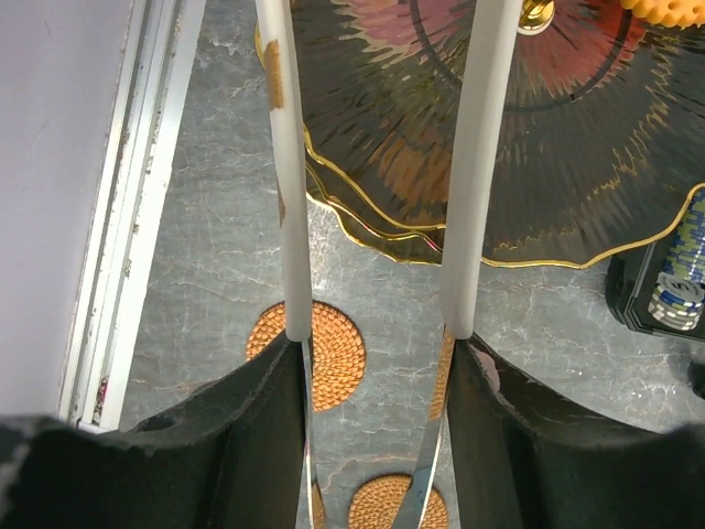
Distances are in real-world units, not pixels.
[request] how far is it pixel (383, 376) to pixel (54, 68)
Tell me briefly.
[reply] Estimated: 0.356 m.
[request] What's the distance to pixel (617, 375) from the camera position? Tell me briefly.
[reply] I'd say 0.416 m.
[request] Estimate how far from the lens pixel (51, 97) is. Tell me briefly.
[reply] Its depth is about 0.371 m.
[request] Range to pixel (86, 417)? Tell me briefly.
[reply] About 0.490 m.
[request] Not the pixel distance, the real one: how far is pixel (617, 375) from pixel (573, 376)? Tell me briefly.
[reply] They're about 0.040 m apart.
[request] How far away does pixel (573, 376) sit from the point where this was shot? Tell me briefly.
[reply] That's 0.419 m.
